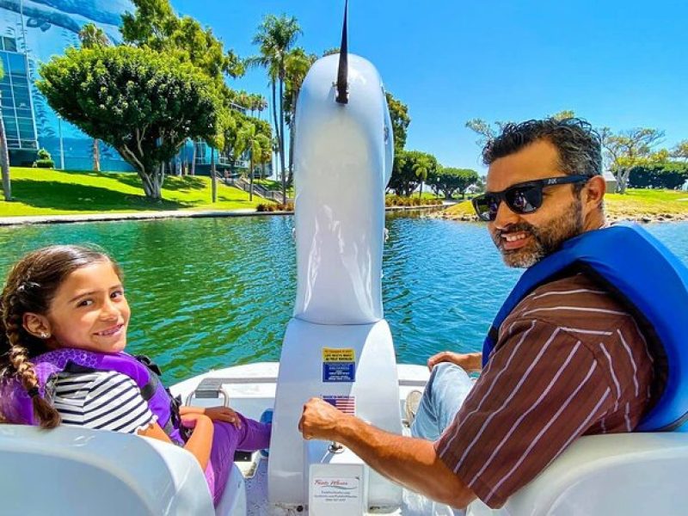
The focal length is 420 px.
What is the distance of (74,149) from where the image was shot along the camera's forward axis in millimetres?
45031

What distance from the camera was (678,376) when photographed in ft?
2.61

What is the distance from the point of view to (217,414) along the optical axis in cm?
163

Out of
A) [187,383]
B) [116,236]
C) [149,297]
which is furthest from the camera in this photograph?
[116,236]

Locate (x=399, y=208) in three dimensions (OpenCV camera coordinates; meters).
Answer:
(4.52, -4.03, 34.19)

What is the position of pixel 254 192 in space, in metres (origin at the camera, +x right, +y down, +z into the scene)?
(-8.21, -6.07, 38.72)

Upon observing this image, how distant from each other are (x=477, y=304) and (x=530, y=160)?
22.5ft

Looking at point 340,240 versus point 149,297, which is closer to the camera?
point 340,240

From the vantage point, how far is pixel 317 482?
1.39 meters

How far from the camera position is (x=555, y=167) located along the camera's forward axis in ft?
3.54

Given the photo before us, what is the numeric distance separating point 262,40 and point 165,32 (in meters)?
7.00

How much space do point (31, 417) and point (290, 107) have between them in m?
35.0

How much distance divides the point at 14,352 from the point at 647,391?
1441mm

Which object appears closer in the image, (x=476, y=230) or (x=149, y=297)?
(x=149, y=297)

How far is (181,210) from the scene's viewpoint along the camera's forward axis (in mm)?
23750

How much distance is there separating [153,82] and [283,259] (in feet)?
55.5

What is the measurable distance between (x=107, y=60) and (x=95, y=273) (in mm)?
25827

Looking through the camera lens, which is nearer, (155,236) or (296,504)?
(296,504)

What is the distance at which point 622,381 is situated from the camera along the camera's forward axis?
79 centimetres

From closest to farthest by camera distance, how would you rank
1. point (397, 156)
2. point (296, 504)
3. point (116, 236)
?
point (296, 504)
point (116, 236)
point (397, 156)

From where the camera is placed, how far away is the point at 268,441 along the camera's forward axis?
182 cm

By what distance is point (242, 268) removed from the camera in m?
9.70

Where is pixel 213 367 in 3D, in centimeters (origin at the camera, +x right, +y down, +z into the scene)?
(-148, 125, 478)
